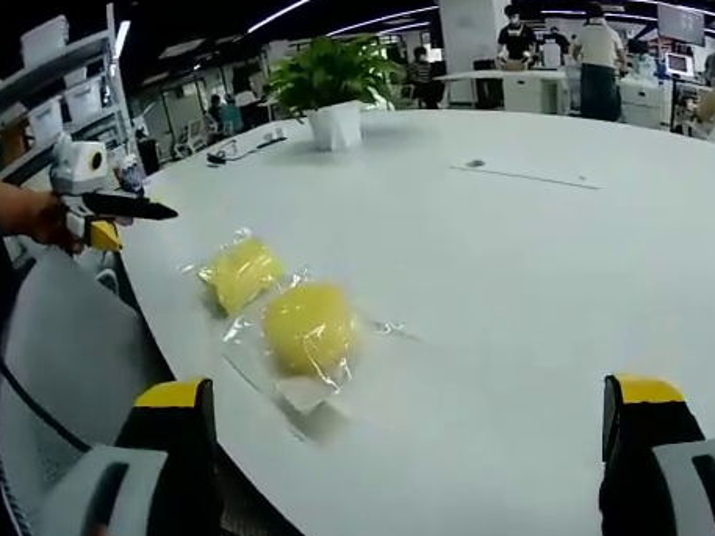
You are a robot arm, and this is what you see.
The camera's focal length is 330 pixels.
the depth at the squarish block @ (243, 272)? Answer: Roughly 36.4 cm.
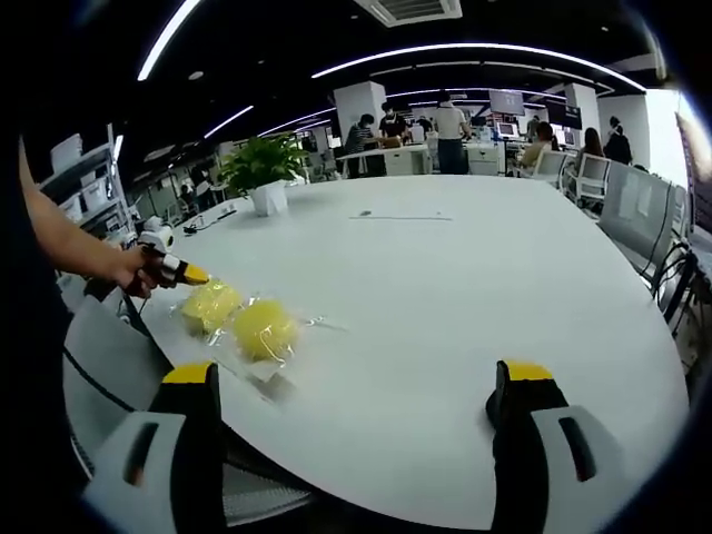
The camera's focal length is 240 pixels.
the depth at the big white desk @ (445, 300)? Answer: Roughly 30.1 cm.
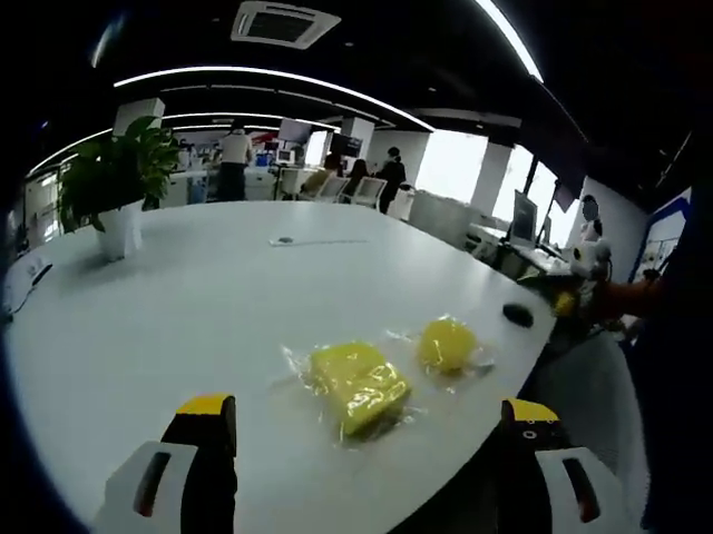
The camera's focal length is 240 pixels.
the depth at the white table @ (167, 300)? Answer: Roughly 27.2 cm.
